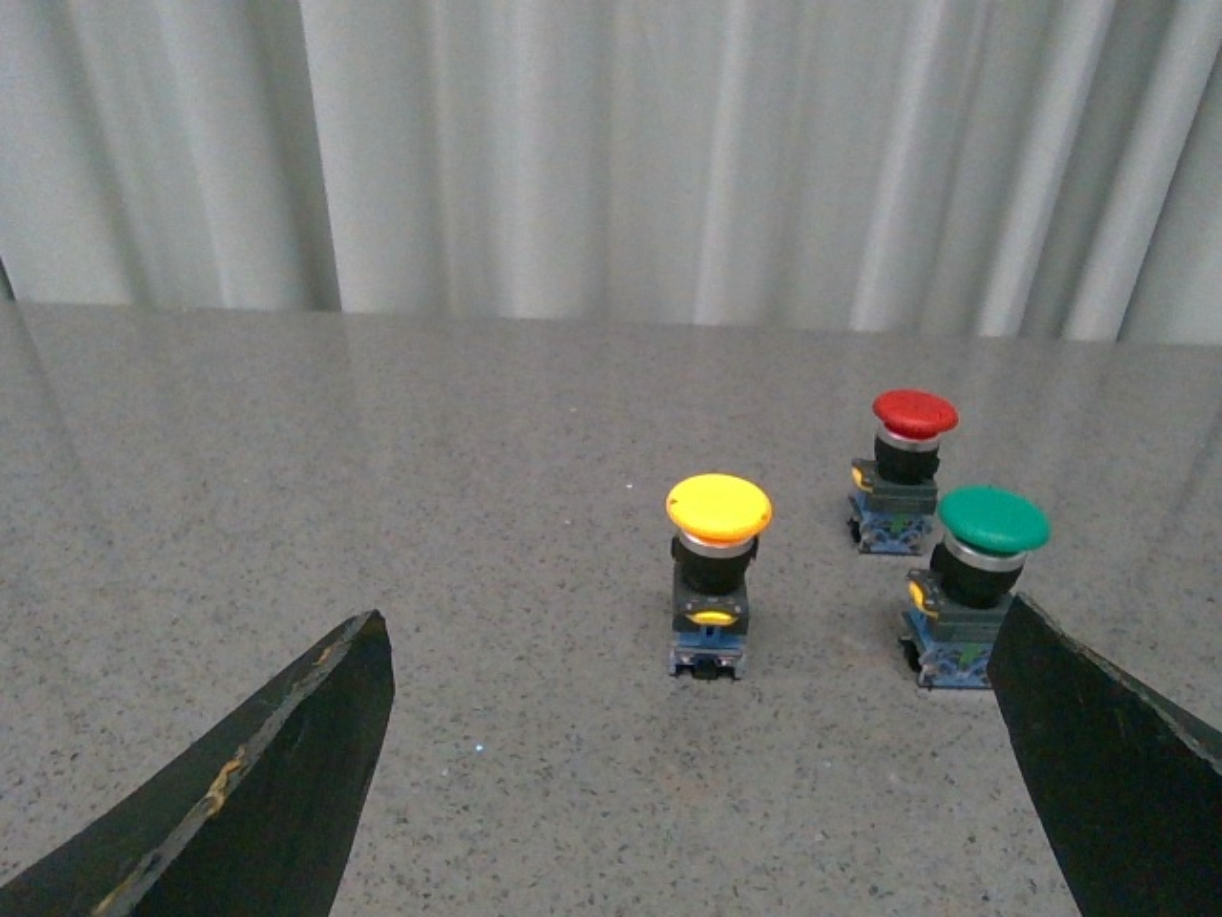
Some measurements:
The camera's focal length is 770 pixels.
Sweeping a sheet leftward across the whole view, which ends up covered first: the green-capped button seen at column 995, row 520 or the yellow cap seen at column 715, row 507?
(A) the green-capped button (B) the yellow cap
A
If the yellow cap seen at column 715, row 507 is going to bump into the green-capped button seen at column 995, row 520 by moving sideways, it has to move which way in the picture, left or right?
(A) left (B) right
B
